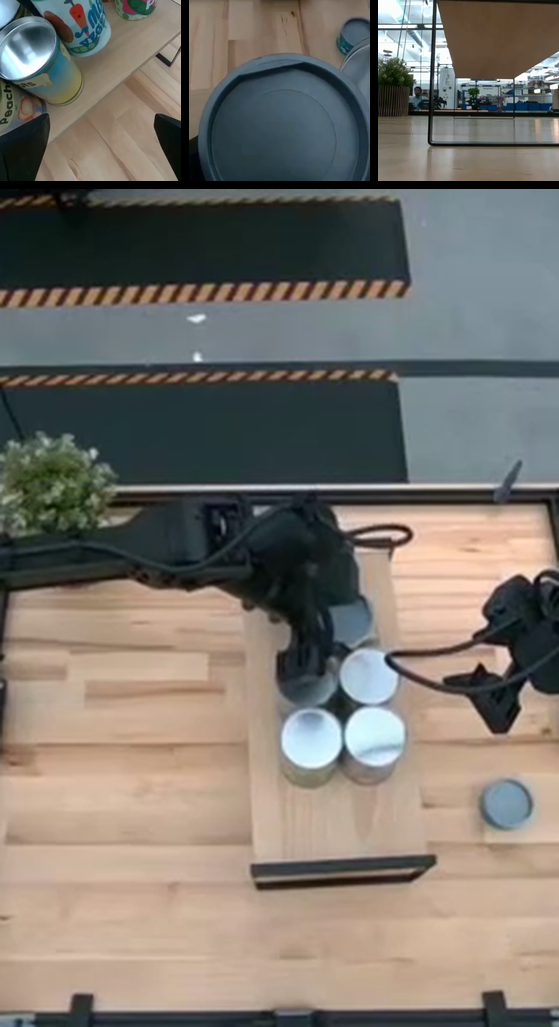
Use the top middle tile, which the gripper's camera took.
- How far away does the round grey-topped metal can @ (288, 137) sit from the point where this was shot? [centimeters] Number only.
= 8.5
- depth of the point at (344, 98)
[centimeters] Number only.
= 8.8
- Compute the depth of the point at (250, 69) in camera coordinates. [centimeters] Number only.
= 8.4
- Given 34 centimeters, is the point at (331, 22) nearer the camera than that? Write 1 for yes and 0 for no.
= 0
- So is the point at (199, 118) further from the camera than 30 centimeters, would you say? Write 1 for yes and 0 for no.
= 0
